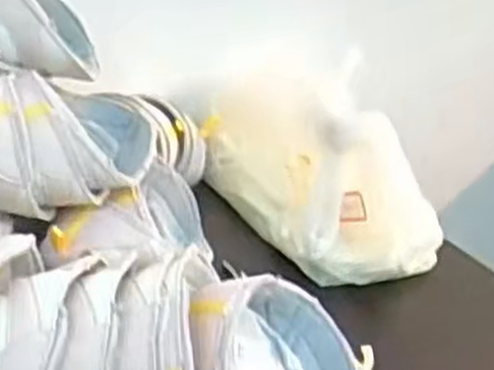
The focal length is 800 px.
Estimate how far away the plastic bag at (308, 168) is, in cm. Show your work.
Opposite edges: (264, 71), (369, 284)
True span ≈ 22.0 cm
Span in the image = √((369 - 264)² + (284 - 71)²) = 237 px
Distance = focal length · true span / span in the image = 800 · 22.0 / 237 = 74.3 cm
